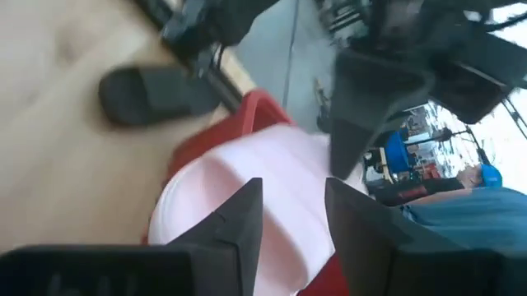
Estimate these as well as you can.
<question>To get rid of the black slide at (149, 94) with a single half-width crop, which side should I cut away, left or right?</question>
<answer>left</answer>
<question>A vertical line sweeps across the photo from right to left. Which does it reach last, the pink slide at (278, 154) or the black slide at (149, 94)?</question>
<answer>the black slide</answer>
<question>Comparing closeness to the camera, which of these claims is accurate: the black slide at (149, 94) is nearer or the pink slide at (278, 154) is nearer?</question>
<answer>the pink slide is nearer</answer>
